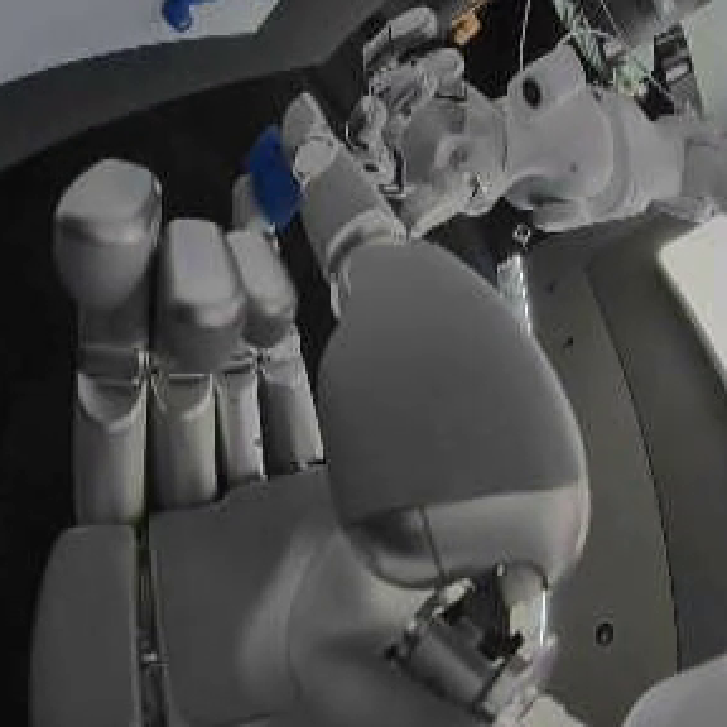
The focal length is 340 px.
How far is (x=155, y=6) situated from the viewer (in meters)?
0.151

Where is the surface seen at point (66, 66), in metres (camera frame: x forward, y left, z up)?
(0.133, 0.203, 0.153)

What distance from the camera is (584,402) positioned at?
6.391 ft

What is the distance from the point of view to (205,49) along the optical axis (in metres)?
0.259

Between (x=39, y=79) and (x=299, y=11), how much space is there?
0.341 meters

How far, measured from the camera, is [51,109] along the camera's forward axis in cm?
15.2

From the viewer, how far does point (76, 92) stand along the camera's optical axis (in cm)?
16.2

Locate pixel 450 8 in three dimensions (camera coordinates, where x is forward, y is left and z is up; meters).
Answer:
(1.073, -0.413, 1.162)

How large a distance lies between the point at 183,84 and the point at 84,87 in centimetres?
14.8

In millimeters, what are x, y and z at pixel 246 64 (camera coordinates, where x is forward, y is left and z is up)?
(365, 157, 324)

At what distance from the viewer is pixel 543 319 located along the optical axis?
242.6 centimetres

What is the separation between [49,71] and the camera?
122 mm

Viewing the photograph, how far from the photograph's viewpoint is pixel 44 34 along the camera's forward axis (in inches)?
3.69

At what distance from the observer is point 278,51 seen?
406 millimetres
